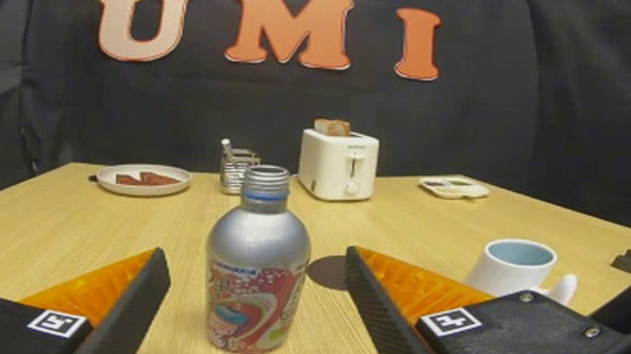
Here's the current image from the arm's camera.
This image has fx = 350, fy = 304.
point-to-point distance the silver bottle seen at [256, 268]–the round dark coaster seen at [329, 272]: 19.9 cm
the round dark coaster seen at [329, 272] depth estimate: 37.2 cm
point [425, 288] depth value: 11.5 cm
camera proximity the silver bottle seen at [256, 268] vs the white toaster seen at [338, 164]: the silver bottle
